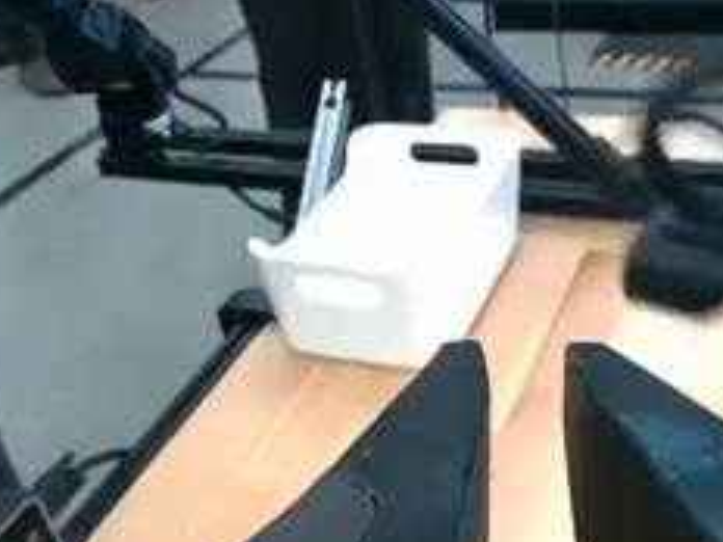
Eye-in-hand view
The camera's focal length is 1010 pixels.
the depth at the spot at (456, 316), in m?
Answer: 0.656 meters
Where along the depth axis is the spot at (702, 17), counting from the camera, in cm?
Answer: 101.3 centimeters
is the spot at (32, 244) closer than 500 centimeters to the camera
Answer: Yes
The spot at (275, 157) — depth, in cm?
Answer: 92.0 centimeters
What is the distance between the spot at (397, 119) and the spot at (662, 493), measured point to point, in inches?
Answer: 30.6 inches
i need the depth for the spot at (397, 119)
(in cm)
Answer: 83.8 centimeters
